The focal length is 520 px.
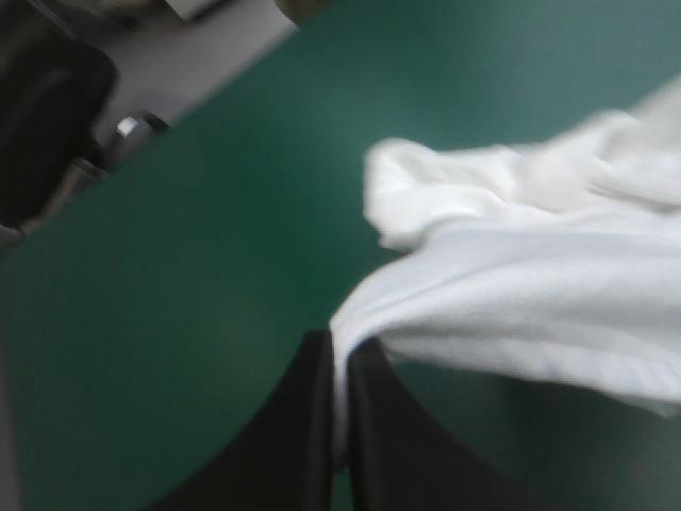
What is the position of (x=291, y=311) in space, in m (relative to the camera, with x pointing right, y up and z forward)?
(-0.040, -0.073, 0.466)

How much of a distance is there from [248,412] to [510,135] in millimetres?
320

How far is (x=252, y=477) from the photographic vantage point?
6.5 centimetres

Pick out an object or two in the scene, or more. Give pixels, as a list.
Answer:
- T-shirt [521,289]

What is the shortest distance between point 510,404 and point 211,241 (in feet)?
1.039

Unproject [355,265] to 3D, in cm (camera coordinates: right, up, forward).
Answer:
(1.7, -3.2, 45.6)

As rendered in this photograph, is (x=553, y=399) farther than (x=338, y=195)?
No

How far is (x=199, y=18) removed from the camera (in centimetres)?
210.3

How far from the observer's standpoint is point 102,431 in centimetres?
49.8

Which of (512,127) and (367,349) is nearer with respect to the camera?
(367,349)

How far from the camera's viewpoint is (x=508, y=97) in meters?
0.456

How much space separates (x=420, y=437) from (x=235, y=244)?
457 mm

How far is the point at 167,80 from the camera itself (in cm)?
204.7

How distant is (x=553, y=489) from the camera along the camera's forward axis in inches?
13.41

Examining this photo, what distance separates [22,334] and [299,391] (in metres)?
0.614

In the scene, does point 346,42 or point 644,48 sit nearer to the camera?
point 644,48

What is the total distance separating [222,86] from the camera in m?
0.613

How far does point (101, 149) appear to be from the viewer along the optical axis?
1867mm
